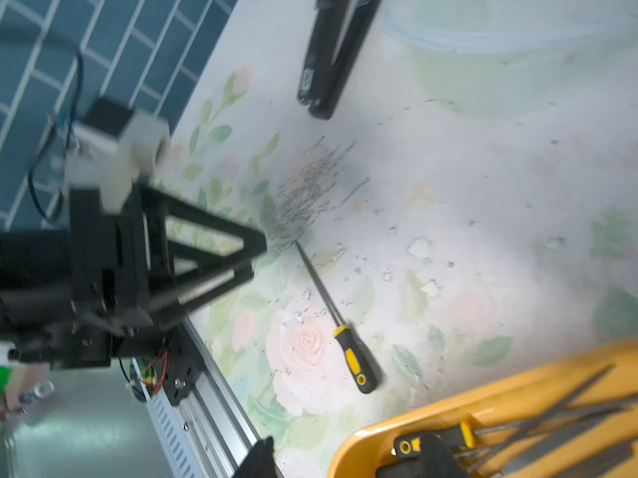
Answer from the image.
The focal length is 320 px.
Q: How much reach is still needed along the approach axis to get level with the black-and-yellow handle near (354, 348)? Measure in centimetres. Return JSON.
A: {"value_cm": 16.9}
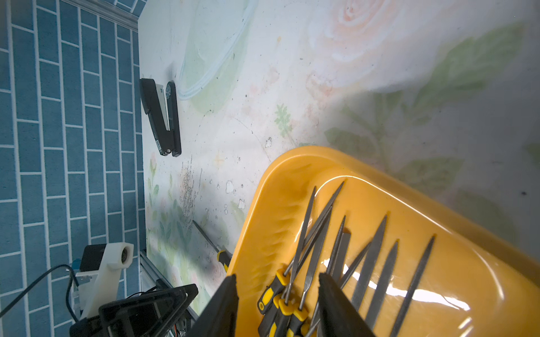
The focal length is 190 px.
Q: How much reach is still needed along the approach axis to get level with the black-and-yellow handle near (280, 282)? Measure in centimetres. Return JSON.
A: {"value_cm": 7.1}
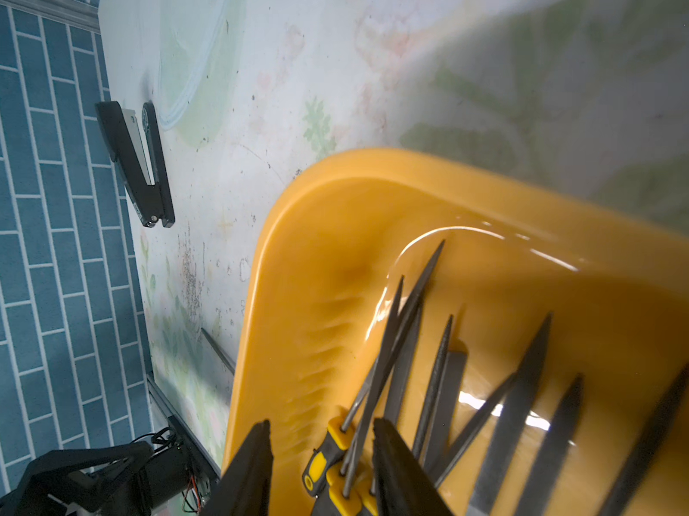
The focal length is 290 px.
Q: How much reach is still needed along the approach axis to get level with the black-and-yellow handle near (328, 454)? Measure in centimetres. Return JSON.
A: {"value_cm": 4.2}
